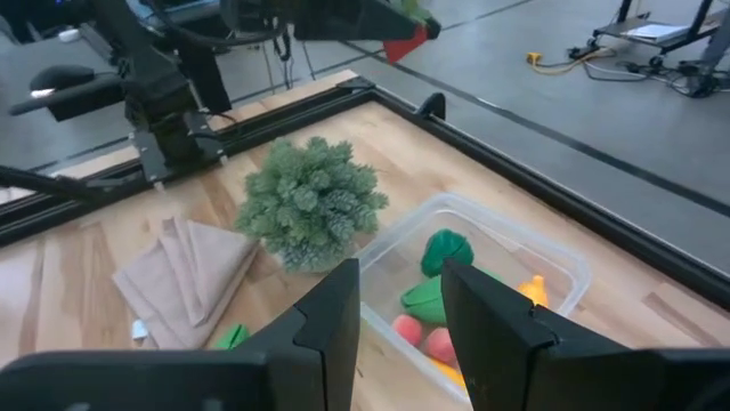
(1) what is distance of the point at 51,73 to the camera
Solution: It's roughly 785 millimeters from the lens.
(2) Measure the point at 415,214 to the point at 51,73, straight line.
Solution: About 878 millimeters, straight-line.
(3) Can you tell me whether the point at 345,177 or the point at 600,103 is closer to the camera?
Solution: The nearer one is the point at 345,177.
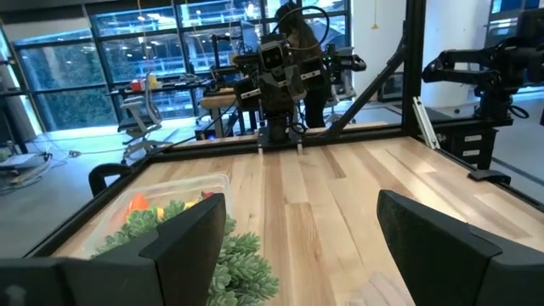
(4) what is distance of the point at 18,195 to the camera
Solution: It's roughly 2820 millimeters from the lens.
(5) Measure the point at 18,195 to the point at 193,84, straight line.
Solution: About 2239 millimeters, straight-line.
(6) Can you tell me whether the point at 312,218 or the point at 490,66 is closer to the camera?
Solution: The nearer one is the point at 312,218.
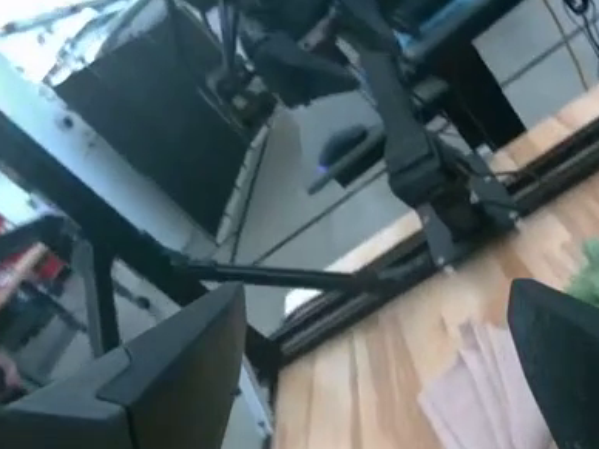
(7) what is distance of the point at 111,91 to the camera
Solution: It's roughly 4427 millimeters from the lens.
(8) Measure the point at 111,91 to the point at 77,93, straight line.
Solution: About 275 millimeters, straight-line.
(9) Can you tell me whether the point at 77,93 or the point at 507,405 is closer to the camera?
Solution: The nearer one is the point at 507,405.
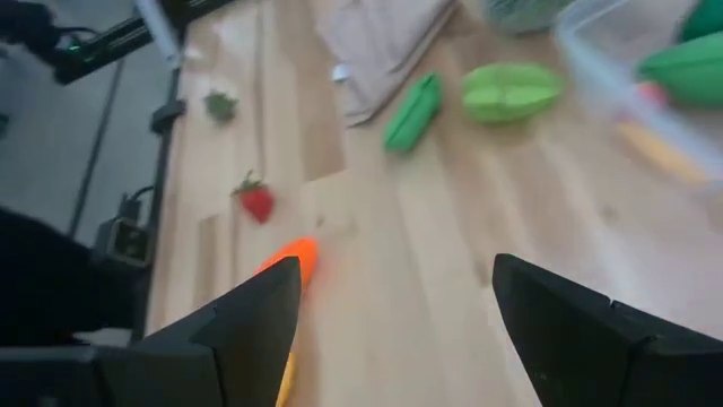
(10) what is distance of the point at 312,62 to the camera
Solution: It's roughly 454 millimeters from the lens.
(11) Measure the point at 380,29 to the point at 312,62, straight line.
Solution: About 97 millimeters, straight-line.
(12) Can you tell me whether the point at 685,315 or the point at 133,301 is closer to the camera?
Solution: The nearer one is the point at 685,315.
